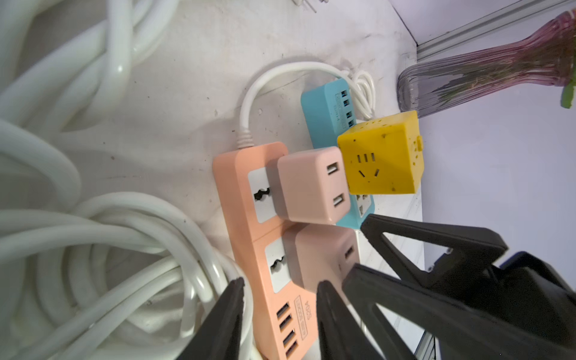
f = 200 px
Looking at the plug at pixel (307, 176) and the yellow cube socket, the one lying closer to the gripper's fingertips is the plug.
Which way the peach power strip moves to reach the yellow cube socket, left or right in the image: right.
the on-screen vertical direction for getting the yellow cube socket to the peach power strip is down
